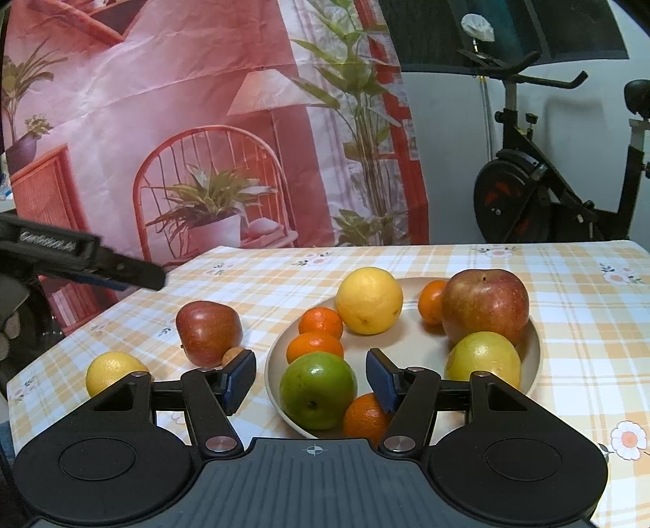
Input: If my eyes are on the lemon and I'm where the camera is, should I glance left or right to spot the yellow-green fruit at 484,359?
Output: right
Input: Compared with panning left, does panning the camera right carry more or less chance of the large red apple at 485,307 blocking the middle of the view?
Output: more
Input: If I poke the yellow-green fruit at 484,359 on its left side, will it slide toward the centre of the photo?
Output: no
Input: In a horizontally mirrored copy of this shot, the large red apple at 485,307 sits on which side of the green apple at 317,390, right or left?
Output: left
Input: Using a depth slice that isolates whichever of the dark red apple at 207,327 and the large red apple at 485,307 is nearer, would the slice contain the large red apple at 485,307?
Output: yes
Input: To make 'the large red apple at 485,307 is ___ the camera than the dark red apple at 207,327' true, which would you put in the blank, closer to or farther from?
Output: closer to
